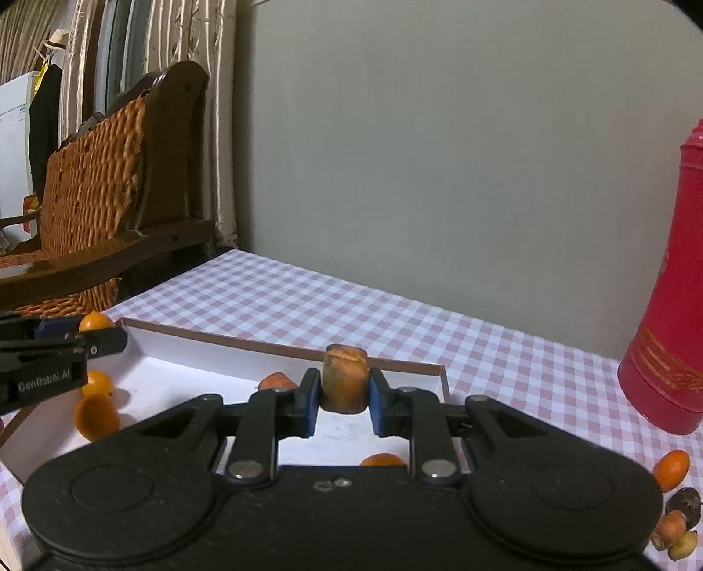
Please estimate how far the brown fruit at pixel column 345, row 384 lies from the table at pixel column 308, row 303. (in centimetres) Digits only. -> 31.9
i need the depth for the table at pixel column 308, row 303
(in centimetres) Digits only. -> 44.0
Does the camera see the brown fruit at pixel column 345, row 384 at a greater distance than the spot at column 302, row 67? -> Nope.
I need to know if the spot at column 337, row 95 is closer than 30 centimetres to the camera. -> Nope.
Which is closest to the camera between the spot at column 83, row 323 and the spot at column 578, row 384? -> spot at column 83, row 323
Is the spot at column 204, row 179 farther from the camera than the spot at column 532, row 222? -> Yep.
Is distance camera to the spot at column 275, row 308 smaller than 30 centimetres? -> Nope.
